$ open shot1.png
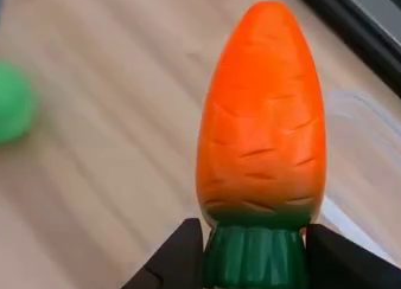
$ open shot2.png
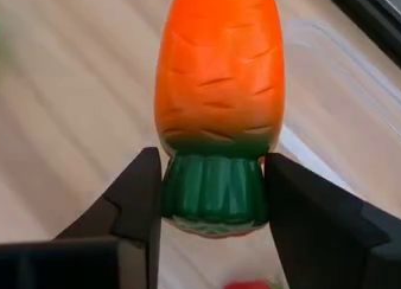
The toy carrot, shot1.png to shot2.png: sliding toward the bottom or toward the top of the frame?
toward the top
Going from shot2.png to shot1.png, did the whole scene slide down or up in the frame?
down
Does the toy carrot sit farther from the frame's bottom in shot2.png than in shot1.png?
yes
